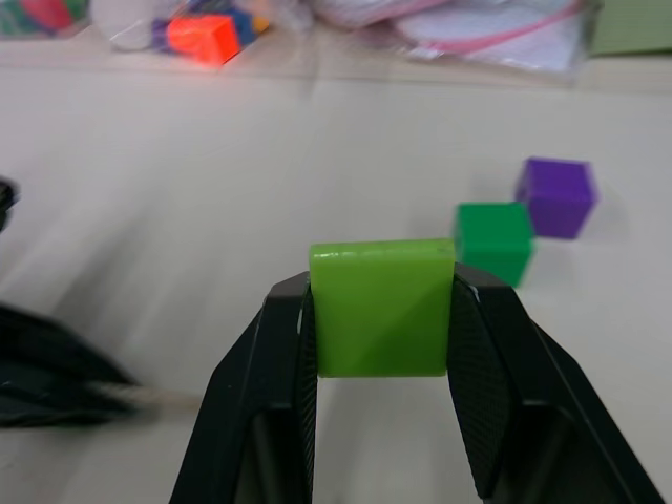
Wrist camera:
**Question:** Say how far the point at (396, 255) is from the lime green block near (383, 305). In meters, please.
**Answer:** The segment joining the point at (396, 255) and the lime green block near (383, 305) has a length of 0.011m.

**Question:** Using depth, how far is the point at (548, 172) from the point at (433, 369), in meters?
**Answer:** The point at (548, 172) and the point at (433, 369) are 0.160m apart.

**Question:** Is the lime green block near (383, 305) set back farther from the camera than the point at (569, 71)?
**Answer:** no

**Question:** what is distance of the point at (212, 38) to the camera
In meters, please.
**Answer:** From the lens, the point at (212, 38) is about 0.382m away.

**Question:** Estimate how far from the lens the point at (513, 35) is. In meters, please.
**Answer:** The point at (513, 35) lies at roughly 0.350m from the camera.

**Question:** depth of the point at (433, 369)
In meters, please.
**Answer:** The z-distance from the camera to the point at (433, 369) is 0.091m.

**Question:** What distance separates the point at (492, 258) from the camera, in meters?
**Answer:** Measured from the camera, the point at (492, 258) is 0.178m away.

